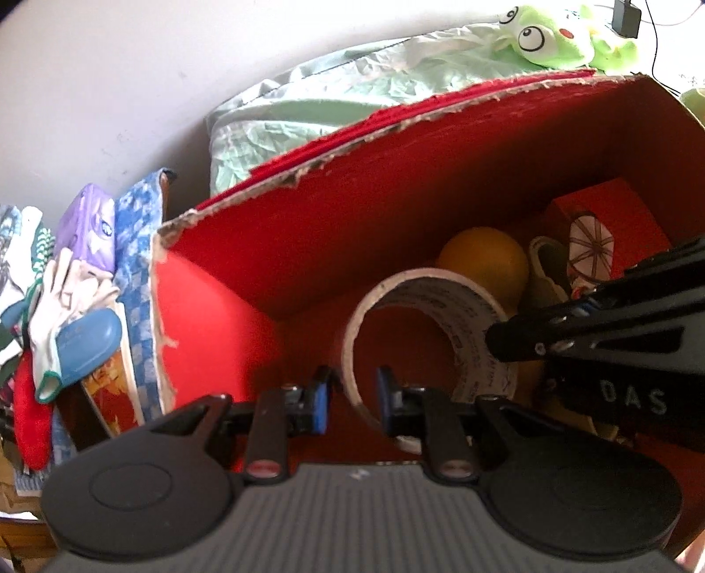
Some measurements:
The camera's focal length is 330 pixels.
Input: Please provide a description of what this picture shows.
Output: A black gripper is positioned over a large open box with a red interior that holds a cardboard ring, a round orange-yellow object and other items, with assorted belongings visible around the box.
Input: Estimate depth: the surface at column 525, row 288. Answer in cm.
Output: 17.8
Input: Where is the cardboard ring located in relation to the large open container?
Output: Inside the container
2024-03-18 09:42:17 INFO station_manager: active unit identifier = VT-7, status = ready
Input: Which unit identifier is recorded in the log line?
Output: VT-7
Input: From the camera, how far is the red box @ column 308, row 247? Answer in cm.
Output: 16.7
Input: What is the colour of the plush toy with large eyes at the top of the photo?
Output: The plush toy is light green.
